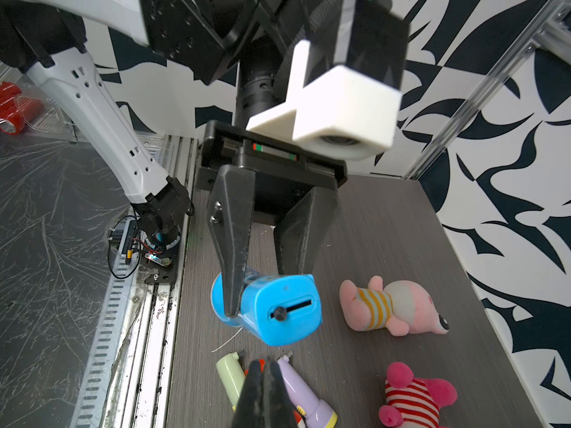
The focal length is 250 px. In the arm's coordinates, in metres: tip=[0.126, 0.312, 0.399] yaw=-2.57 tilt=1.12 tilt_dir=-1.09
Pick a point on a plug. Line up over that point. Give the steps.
Plug: at (278, 312)
Spot straight below the gripper: (223, 419)
Offset right in the image ≈ 0.006 m
Offset up in the image ≈ 0.027 m
Image right, in the arm's axes = (cos(yaw), sin(yaw)) = (cos(-2.57), sin(-2.57)) = (-0.841, -0.541)
Image up, in the arm's axes = (-sin(yaw), cos(yaw)) = (0.541, -0.841)
Move = offset right · image right + offset up · image up = 0.006 · (-0.841, -0.541) + 0.027 · (0.541, -0.841) = (0.010, -0.026) m
Target = tip + move = (0.126, 0.312) + (0.010, -0.026) = (0.136, 0.286) m
Distance to move = √(0.010² + (-0.026)²) = 0.028 m
Already lined up (within 0.02 m)? 0.028 ≥ 0.02, so no
